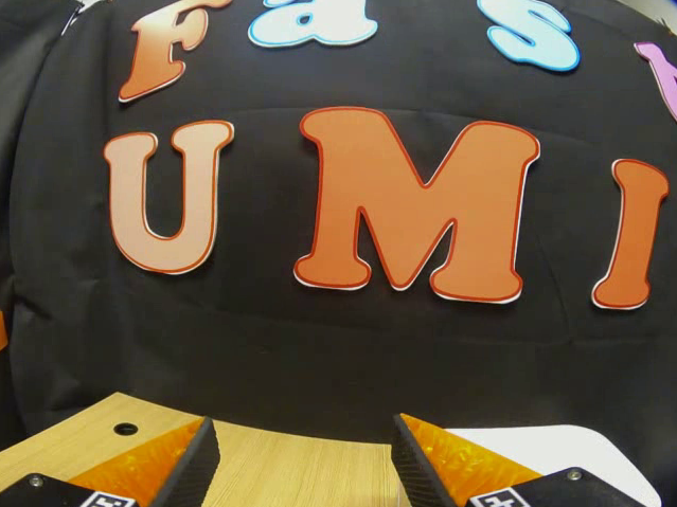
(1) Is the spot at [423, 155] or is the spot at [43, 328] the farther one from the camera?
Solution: the spot at [43, 328]
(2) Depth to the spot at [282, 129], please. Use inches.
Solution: 18.4 inches
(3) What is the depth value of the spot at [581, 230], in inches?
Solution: 16.8 inches
